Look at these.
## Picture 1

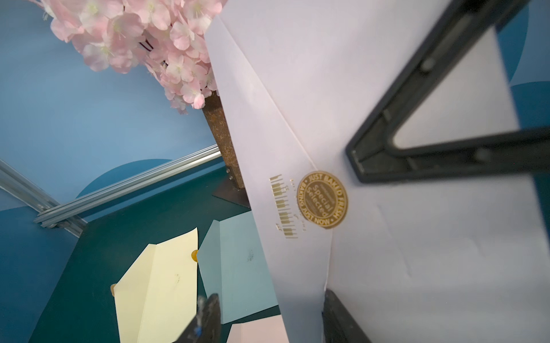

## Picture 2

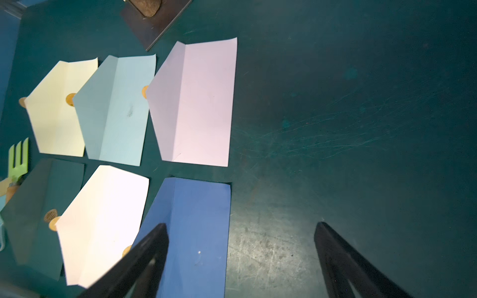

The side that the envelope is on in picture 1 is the left.
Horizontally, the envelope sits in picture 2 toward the left.
